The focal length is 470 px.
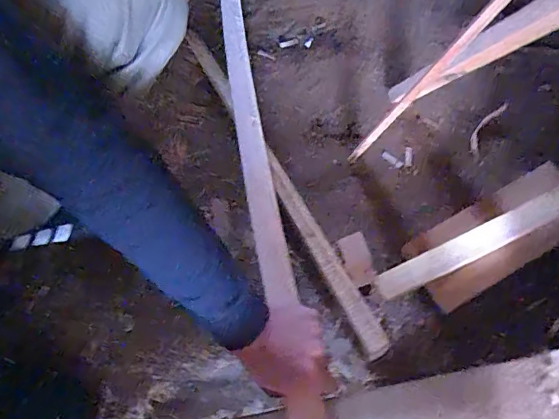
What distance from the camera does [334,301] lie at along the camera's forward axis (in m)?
0.603

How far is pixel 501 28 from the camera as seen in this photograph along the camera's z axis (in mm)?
473

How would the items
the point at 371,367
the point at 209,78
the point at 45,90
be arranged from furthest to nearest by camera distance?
the point at 209,78 → the point at 45,90 → the point at 371,367

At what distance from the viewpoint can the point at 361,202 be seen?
683 mm

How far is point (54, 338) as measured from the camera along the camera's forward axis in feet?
1.917

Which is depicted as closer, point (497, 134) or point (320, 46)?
point (497, 134)

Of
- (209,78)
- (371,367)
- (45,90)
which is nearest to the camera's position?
(371,367)

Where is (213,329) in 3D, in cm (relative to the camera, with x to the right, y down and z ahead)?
(-8.5, 15.5, 61.4)

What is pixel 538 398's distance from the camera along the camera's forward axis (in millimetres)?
471

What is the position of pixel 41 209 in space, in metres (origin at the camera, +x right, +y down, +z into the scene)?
(-0.316, 0.000, 0.632)

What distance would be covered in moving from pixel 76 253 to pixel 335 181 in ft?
1.240

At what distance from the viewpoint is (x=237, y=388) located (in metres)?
0.575

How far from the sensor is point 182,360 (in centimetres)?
59.8

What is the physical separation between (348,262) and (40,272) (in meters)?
0.397

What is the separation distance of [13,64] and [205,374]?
47.9 cm

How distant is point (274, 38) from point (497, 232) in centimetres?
54.2

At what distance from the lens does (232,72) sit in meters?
0.732

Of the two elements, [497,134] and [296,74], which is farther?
[296,74]

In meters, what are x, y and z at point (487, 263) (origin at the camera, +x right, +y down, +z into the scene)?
(0.270, 0.071, 0.606)

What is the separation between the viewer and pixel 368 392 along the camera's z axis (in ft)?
1.573

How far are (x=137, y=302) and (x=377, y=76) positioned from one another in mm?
529

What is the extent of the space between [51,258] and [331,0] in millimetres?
784
